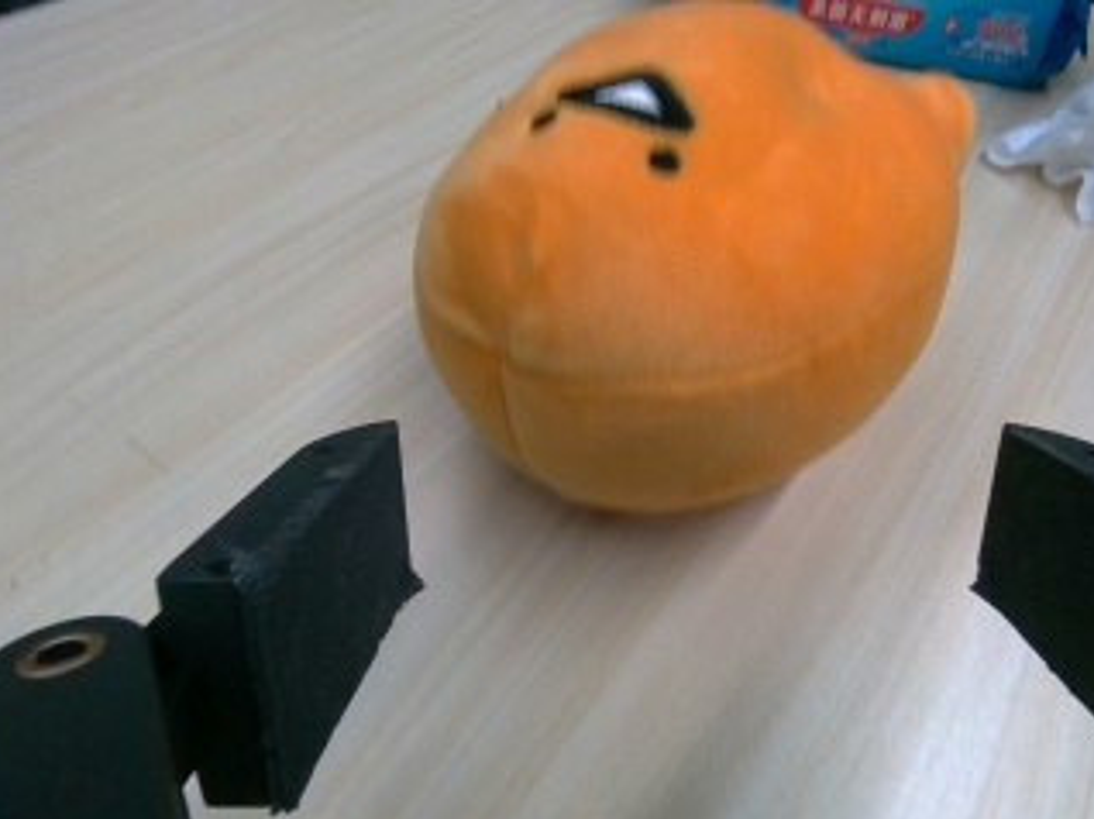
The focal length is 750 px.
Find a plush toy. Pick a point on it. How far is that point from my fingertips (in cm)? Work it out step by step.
Where the fingertips would meet: pixel (697, 456), depth ≈ 11.2 cm
Plush toy: pixel (693, 259), depth ≈ 13.3 cm
Ahead = object depth - fingertip depth = 13.3 - 11.2 = 2.1 cm
Right of the fingertips ≈ 0.1 cm
Down from the fingertips ≈ -3.4 cm
Distance = sqrt(ahead^2 + right^2 + down^2) = sqrt(2.1^2 + 0.1^2 + (-3.4)^2) = 4.0 cm
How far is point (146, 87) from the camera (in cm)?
32.3
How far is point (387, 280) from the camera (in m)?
0.26
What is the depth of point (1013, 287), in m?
0.27
